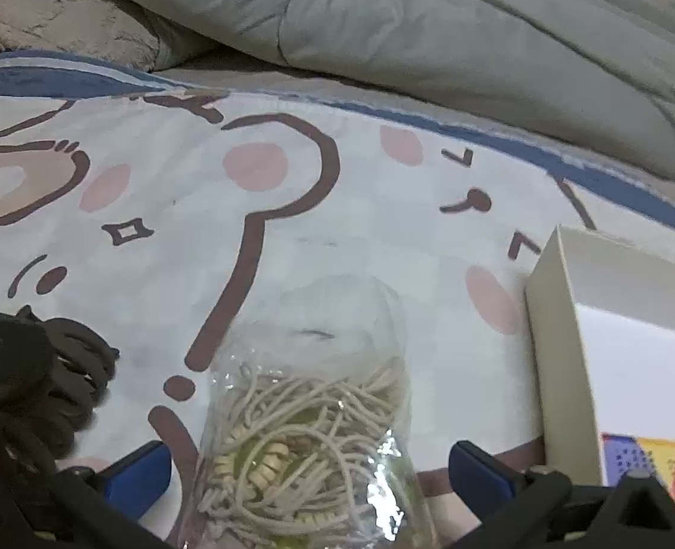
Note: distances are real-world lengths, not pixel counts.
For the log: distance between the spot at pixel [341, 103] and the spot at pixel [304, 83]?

8.8 cm

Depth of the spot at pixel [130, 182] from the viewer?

27.5 cm

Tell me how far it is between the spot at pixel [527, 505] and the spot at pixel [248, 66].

54.6 cm

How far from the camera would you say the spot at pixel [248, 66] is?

50.2 cm

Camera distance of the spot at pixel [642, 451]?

15.7 cm

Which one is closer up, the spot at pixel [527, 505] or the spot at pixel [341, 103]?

the spot at pixel [527, 505]

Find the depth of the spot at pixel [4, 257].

22.2 cm

